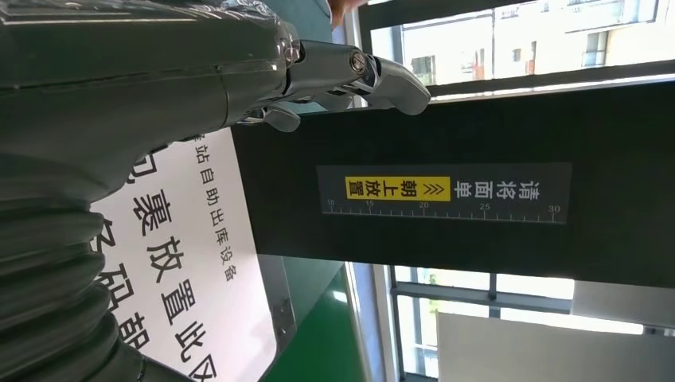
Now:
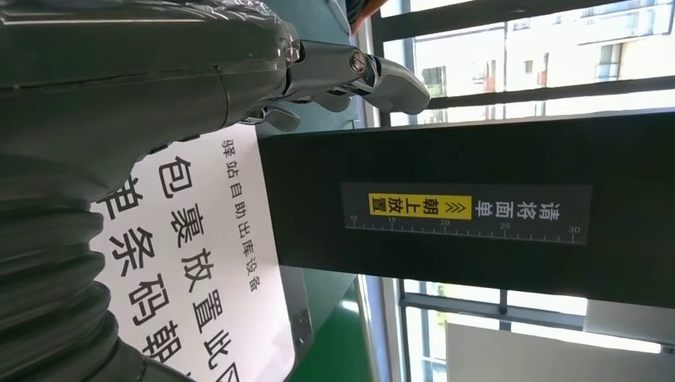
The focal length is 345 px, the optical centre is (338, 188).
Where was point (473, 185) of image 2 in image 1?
[452, 166]
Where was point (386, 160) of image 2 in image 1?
[362, 141]
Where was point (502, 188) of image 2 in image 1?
[481, 167]
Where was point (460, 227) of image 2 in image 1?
[439, 209]
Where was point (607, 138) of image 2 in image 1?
[587, 112]
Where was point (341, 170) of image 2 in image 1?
[316, 153]
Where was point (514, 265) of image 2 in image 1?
[494, 247]
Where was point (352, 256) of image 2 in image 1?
[331, 243]
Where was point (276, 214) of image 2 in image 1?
[252, 201]
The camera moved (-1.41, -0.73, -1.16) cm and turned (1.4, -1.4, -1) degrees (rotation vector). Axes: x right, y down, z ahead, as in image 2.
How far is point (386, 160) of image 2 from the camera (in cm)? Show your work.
Match in image 1: (362, 141)
Lens distortion: small
Without the rotation = (362, 141) rotated by (-1.4, 1.4, 1) degrees = (371, 150)
Parallax in x = 371 - 386 = -15 px
Pixels from centre = 371 - 338 = 33 px
Depth = (focal length · move right - pixels from centre · move ahead) / parallax = (345 · (-1.41) - 33 · (-1.16)) / (-15) = (-486.45 - (-38.28)) / (-15) = -448.17 / (-15) = 29.9 cm
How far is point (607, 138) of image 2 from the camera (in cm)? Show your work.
Match in image 1: (587, 112)
Lens distortion: small
Without the rotation = (587, 112) rotated by (-1.4, 1.4, 1) degrees = (600, 124)
Parallax in y = 124 - 138 = -14 px
Pixels from centre = 124 - 188 = -64 px
Depth = (focal length · move down - pixels from centre · move ahead) / parallax = (345 · (-0.73) - (-64) · (-1.16)) / (-14) = (-251.85 - 74.24) / (-14) = -326.09 / (-14) = 23.3 cm
